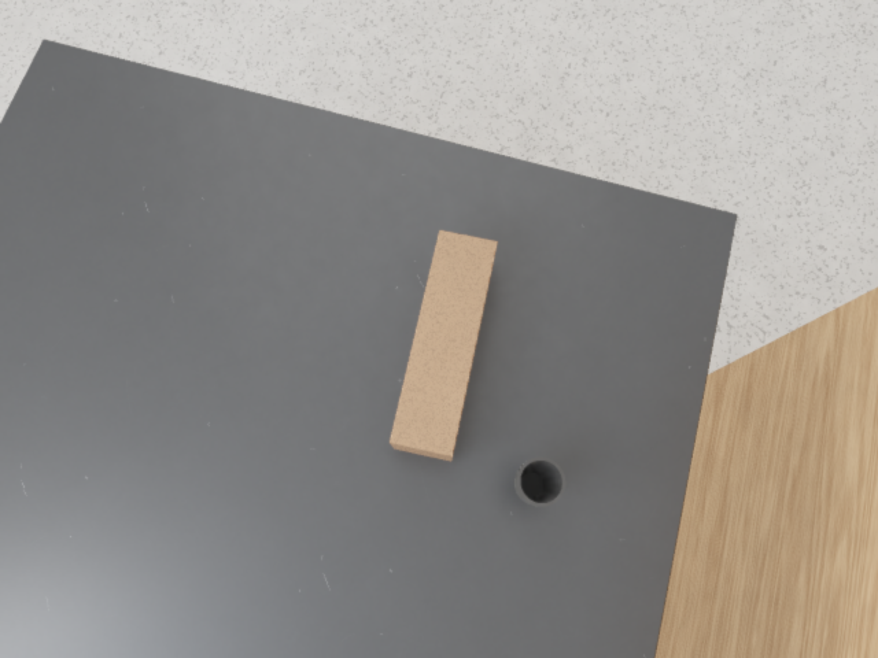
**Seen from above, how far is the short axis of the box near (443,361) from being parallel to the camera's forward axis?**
78°

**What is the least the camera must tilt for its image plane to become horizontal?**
15°

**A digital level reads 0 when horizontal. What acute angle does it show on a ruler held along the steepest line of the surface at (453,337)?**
0°

